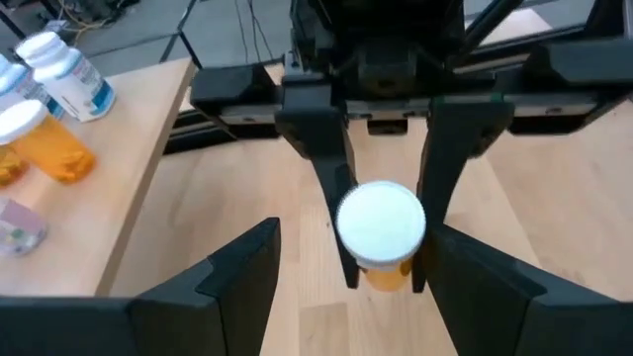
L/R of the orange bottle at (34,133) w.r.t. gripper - left
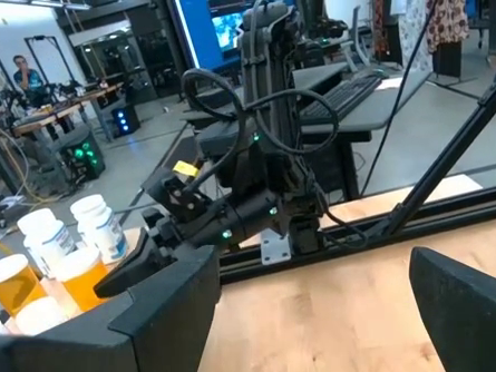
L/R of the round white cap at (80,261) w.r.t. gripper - left
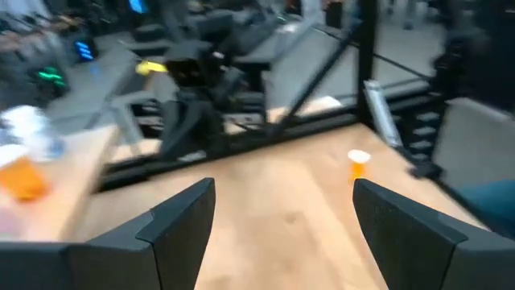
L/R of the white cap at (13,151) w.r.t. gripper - left
